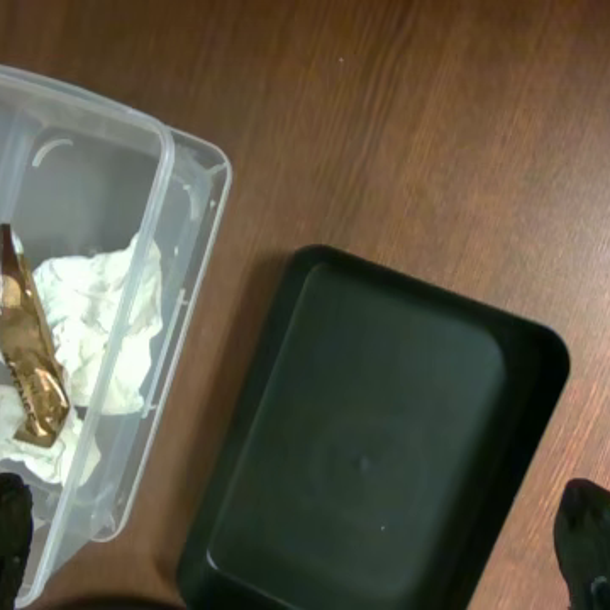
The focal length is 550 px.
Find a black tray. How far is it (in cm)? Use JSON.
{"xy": [405, 380], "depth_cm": 38.3}
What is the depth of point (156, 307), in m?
0.40
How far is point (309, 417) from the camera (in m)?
0.40
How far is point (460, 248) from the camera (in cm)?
37.7
